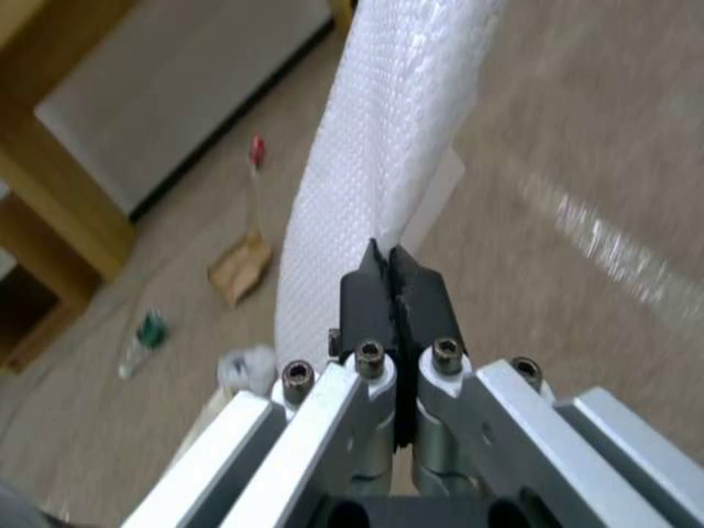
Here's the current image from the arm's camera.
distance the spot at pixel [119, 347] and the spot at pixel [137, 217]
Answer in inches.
Around 39.4 in.
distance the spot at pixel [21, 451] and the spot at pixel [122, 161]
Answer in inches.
Around 44.4 in.
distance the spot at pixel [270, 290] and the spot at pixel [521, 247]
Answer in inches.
Around 21.8 in.
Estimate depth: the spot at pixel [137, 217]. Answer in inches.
78.7 in from the camera.
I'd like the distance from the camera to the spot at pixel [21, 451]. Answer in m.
Somewhere near 1.175 m.
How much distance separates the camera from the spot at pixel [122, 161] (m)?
1.879 m or so.
